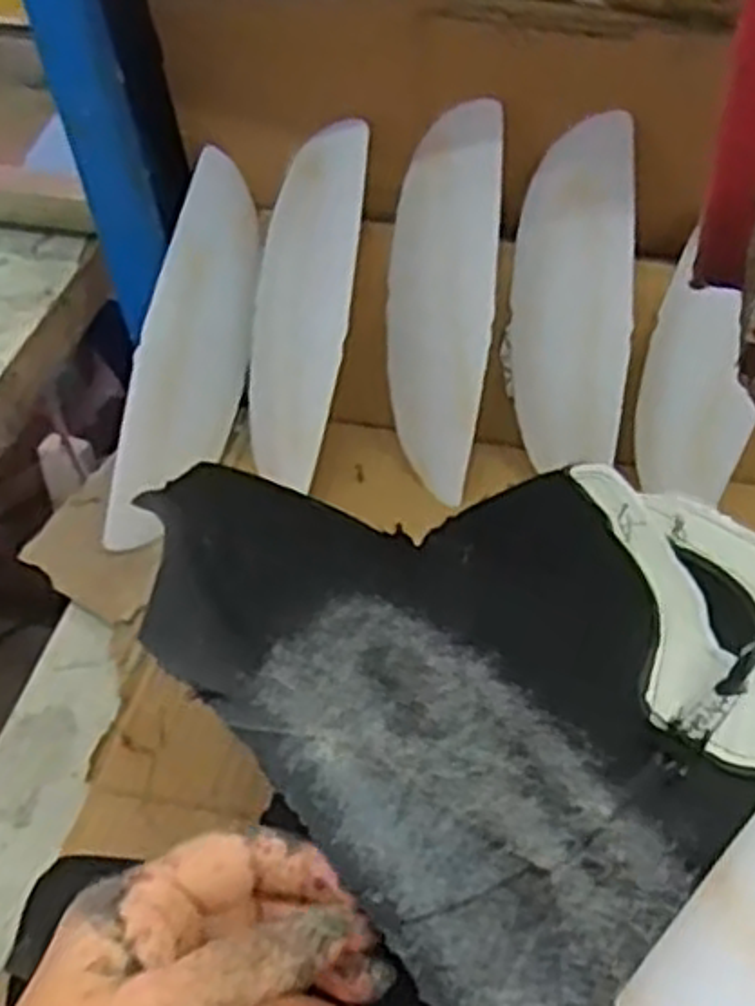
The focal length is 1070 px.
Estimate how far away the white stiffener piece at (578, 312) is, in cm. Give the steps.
Edge pixels: (578, 122), (567, 466)
Physical span ~ 18.9 cm
Span in pixels = sqrt((578 - 567)**2 + (466 - 122)**2) = 344 px
Distance from the camera = focal length * physical span / span in pixels = 1070 * 18.9 / 344 = 58.8 cm
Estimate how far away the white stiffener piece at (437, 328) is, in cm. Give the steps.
Edge pixels: (470, 100), (447, 507)
Physical span ~ 22.9 cm
Span in pixels = sqrt((470 - 447)**2 + (507 - 100)**2) = 408 px
Distance from the camera = focal length * physical span / span in pixels = 1070 * 22.9 / 408 = 60.1 cm
